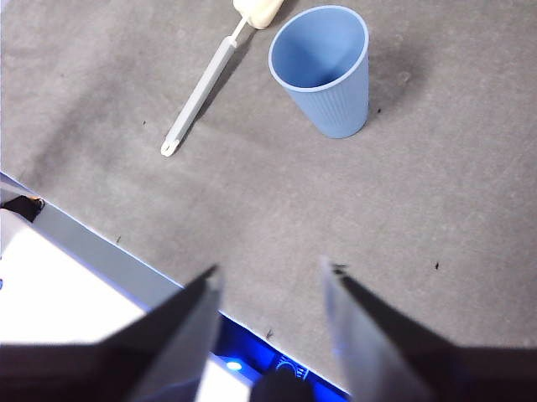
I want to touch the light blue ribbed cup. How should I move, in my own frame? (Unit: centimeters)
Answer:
right by 4.2 / up by 7.1 / forward by 27.9
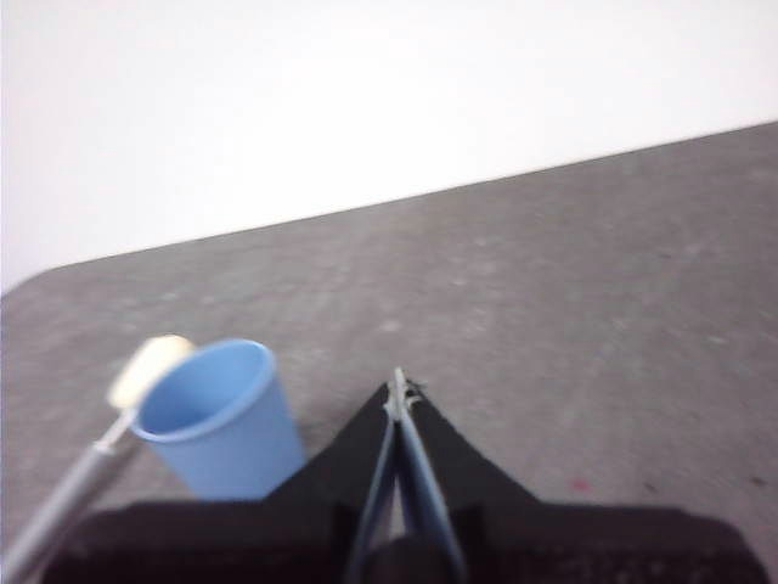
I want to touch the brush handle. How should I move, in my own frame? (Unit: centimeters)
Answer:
left by 24.5 / down by 22.4 / forward by 23.8
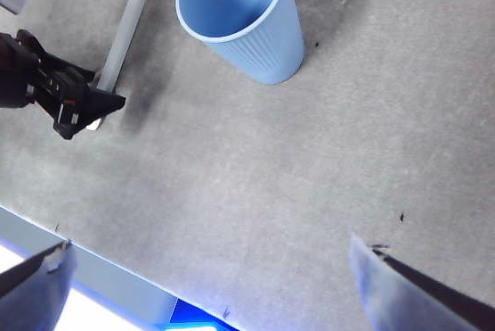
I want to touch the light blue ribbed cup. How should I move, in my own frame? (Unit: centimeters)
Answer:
right by 1.8 / up by 8.0 / forward by 26.2
